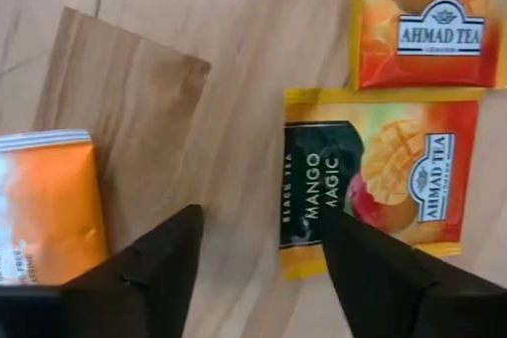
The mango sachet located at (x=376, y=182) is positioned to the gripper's right.
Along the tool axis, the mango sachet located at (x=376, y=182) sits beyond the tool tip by 1.1 cm.
